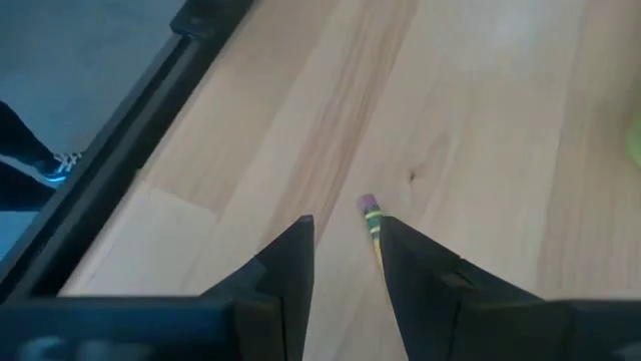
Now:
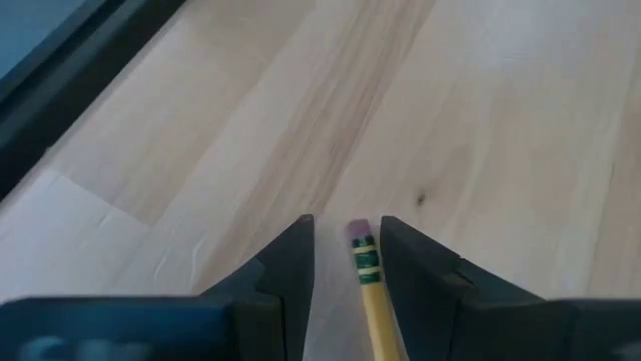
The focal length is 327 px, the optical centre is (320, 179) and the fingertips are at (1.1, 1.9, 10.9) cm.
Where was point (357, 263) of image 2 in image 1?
[369, 226]
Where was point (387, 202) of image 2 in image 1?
[387, 181]
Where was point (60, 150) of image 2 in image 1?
[150, 169]
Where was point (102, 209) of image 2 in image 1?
[184, 208]
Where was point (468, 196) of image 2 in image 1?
[448, 173]
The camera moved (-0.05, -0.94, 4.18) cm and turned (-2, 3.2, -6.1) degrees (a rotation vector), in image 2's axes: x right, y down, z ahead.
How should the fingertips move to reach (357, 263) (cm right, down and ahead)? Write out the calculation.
Match in image 1: (369, 226)
Lens distortion: small
Without the rotation = (369, 226) rotated by (2, -3.2, 6.1) degrees = (346, 218)
Disparity in y = 218 − 263 = -45 px
Pixels from centre = 218 − 179 = 39 px
Depth = (focal length × move down − pixels from centre × move ahead) ÷ disparity = (327 × (-0.94) − 39 × 4.18) ÷ (-45) = (-307.38 − 163.02) ÷ (-45) = -470.4 ÷ (-45) = 10.5 cm
Right of the camera = (x − centre x) × depth ÷ focal length = (357 − 320) × 10.5 ÷ 327 = 1.2 cm
Down from the camera = (y − centre y) × depth ÷ focal length = (263 − 179) × 10.5 ÷ 327 = 2.7 cm
Offset = (right, down, depth) − fingertips = (1.2, 2.7, 10.5) − (1.1, 1.9, 10.9) = (0.1, 0.8, -0.4) cm
Between the fingers? yes
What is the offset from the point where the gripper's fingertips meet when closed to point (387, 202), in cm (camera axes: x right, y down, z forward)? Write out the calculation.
Match in image 1: (387, 181)
Lens distortion: small
Without the rotation = (387, 181) rotated by (2, -3.2, 6.1) degrees = (368, 176)
Disparity in y = 176 − 202 = -26 px
Pixels from centre = 176 − 179 = -3 px
Depth = (focal length × move down − pixels from centre × move ahead) ÷ disparity = (327 × (-0.94) − (-3) × 4.18) ÷ (-26) = (-307.38 − (-12.54)) ÷ (-26) = -294.84 ÷ (-26) = 11.3 cm
Right of the camera = (x − centre x) × depth ÷ focal length = (387 − 320) × 11.3 ÷ 327 = 2.3 cm
Down from the camera = (y − centre y) × depth ÷ focal length = (202 − 179) × 11.3 ÷ 327 = 0.8 cm
Offset = (right, down, depth) − fingertips = (2.3, 0.8, 11.3) − (1.1, 1.9, 10.9) = (1.2, -1.1, 0.4) cm
Between the fingers? maybe
